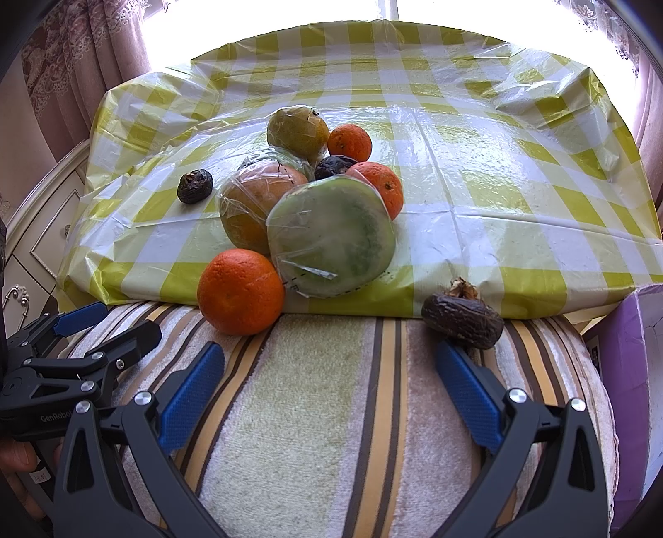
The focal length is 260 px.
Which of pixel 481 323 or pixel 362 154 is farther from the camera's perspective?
pixel 362 154

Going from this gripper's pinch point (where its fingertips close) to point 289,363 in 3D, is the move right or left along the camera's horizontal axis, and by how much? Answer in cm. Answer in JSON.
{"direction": "left", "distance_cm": 1.9}

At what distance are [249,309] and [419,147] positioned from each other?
22.5 cm

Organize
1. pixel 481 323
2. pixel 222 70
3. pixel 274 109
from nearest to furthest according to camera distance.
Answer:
pixel 481 323 → pixel 274 109 → pixel 222 70

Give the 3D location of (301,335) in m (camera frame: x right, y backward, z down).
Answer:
(-0.014, -0.123, 0.031)

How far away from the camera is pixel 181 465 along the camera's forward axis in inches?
2.54

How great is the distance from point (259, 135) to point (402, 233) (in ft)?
0.836

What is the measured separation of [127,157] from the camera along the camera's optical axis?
0.327 metres

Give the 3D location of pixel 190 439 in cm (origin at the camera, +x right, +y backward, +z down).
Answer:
(-5.6, -7.4, 6.7)

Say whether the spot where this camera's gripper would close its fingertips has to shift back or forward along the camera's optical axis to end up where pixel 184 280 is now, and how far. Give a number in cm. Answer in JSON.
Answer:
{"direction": "forward", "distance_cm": 3.2}

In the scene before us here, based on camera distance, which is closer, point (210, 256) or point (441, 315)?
point (441, 315)

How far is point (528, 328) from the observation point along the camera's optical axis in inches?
4.63

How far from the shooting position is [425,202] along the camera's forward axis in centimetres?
17.4

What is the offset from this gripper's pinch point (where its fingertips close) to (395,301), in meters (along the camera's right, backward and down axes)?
(0.034, -0.003, -0.021)

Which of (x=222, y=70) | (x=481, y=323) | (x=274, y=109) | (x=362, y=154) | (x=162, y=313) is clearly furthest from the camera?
(x=222, y=70)

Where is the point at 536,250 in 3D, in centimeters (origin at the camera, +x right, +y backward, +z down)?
(14.5, -13.6, -1.5)

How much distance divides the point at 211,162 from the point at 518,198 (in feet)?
1.092

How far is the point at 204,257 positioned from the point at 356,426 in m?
0.152

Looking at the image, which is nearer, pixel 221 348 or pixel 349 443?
pixel 349 443

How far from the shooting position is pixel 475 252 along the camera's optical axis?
0.142 metres

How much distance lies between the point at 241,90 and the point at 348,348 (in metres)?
0.591

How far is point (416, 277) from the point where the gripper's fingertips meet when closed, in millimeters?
58

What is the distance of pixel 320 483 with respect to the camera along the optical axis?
0.205 feet

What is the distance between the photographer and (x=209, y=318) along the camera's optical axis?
11.5cm

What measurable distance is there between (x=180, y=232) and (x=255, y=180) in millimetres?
105

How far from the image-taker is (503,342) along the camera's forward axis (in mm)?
111

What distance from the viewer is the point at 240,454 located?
0.234ft
